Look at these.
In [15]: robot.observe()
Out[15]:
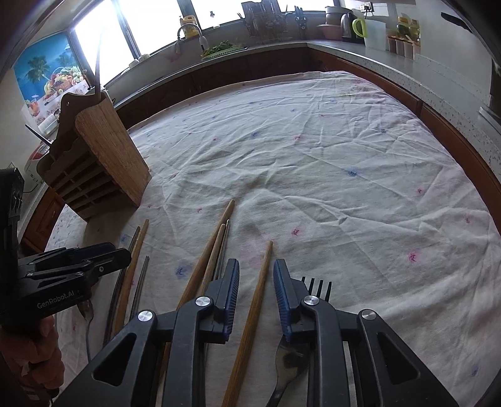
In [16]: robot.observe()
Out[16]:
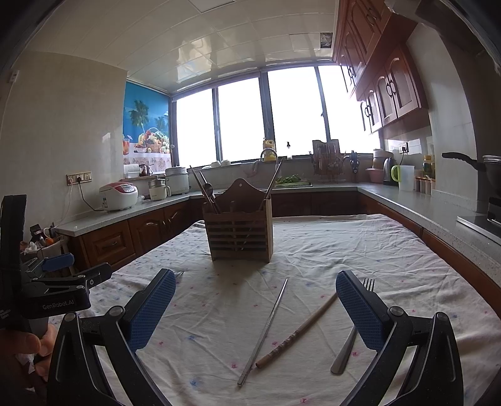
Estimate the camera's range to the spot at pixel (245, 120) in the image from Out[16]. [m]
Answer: Around 2.139 m
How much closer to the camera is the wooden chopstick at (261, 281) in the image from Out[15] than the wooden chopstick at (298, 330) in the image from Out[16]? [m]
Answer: 0.082 m
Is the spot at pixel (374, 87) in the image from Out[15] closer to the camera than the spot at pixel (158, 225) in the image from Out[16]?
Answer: Yes
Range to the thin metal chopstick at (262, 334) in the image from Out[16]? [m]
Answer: Around 0.209 m
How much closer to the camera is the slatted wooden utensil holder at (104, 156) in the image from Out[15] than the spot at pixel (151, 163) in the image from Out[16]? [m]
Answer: 1.882 m
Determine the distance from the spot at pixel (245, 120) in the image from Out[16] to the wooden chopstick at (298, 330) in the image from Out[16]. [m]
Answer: Around 2.332 m
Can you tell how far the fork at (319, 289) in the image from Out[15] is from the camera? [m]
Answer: Around 0.111 m
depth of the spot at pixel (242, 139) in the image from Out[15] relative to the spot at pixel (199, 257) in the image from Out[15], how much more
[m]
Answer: Around 0.086 m
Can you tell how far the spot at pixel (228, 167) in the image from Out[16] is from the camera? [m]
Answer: Around 2.115 m
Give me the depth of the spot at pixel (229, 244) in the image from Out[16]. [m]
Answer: Around 0.429 m
